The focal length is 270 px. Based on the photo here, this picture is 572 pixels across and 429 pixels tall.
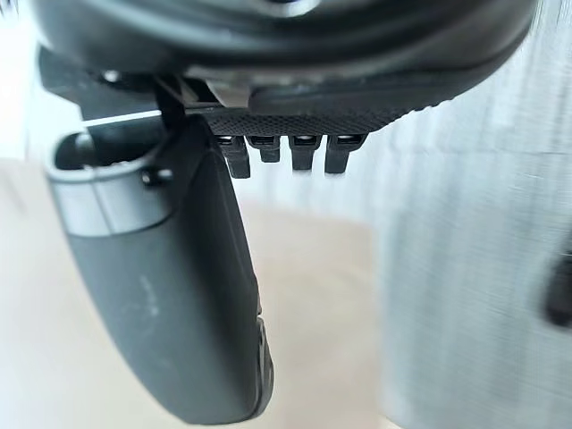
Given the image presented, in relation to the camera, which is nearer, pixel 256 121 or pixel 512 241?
pixel 256 121

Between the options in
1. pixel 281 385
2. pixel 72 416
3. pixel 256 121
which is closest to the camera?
pixel 256 121

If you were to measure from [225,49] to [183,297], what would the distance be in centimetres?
4.4

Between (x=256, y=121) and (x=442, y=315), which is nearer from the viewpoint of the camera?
(x=256, y=121)

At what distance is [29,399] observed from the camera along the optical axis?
0.17 meters

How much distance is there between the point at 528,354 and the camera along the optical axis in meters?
0.47

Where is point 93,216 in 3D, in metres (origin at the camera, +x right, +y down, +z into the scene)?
(-0.032, 0.000, 0.044)

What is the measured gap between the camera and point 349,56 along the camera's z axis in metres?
0.04

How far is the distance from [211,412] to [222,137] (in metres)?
0.08

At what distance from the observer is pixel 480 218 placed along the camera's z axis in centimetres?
53.6

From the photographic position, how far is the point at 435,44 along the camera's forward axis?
0.145 feet

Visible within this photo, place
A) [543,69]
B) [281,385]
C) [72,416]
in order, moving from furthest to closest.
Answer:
[543,69]
[281,385]
[72,416]

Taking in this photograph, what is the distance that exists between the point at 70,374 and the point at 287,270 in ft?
0.70

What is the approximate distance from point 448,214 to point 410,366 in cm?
34.2

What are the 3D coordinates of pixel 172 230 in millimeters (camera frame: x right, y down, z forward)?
(-21, 2, 47)

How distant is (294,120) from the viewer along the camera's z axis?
0.07m

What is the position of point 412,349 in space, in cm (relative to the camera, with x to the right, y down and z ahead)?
(26.8, 29.3, 59.4)

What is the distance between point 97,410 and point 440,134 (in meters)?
0.69

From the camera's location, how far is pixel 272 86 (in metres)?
0.05

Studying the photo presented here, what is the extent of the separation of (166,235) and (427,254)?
63.6 centimetres

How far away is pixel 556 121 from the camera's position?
0.47 m

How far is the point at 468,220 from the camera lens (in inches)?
21.56

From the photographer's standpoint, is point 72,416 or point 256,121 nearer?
point 256,121
